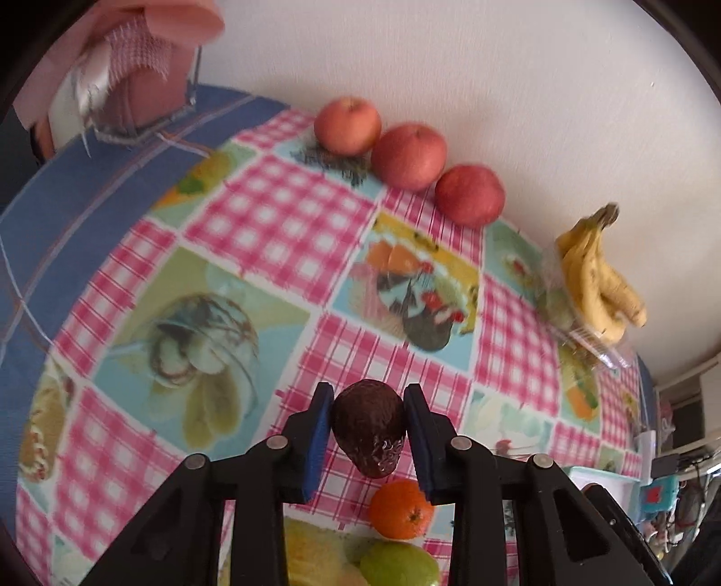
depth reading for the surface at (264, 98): 0.281m
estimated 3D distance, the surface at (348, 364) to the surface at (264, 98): 0.379m
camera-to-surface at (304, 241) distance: 0.198m
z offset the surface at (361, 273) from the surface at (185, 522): 0.164m
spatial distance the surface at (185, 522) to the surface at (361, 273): 0.185m
